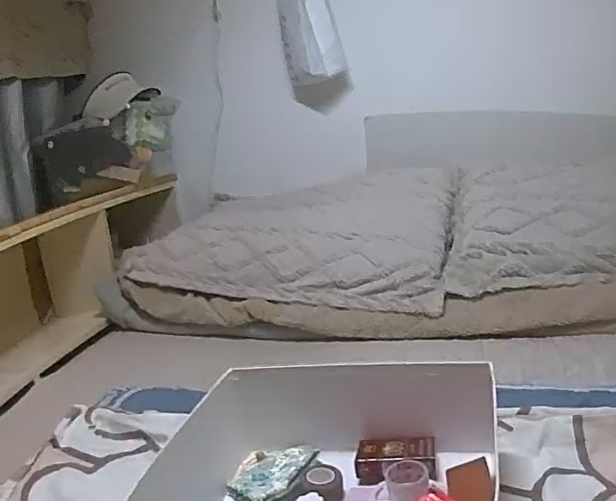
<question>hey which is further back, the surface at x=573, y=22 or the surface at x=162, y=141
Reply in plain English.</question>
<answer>The farther one is the surface at x=162, y=141.</answer>
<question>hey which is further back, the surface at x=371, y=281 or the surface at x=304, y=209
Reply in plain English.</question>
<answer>The farther one is the surface at x=304, y=209.</answer>
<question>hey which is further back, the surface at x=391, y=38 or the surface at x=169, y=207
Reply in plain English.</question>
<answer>The farther one is the surface at x=169, y=207.</answer>
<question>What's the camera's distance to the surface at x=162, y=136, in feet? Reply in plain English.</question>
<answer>That's 4.6 feet.</answer>
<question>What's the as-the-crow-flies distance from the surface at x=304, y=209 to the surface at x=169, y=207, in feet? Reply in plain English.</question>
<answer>Close to 1.7 feet.</answer>
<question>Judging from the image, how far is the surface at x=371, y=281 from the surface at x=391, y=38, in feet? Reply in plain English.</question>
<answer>Roughly 2.2 feet.</answer>
